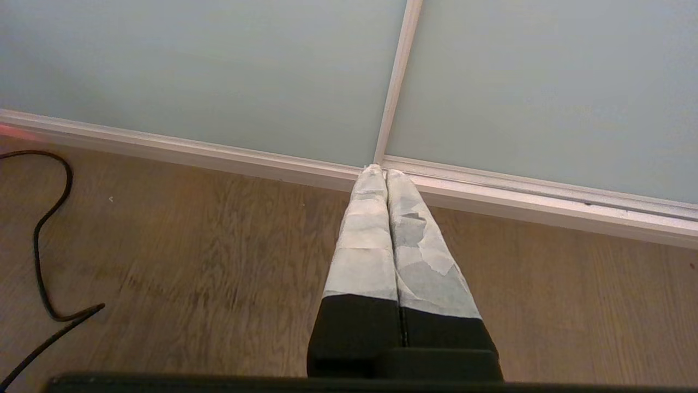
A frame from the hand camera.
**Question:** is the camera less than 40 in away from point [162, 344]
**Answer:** Yes

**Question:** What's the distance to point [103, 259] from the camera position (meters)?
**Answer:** 0.68 m

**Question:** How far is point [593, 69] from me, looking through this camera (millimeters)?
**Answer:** 445 mm

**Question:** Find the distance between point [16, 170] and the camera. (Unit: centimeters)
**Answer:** 75 cm

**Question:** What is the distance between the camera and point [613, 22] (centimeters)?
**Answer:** 39 cm

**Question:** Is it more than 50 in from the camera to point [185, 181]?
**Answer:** No

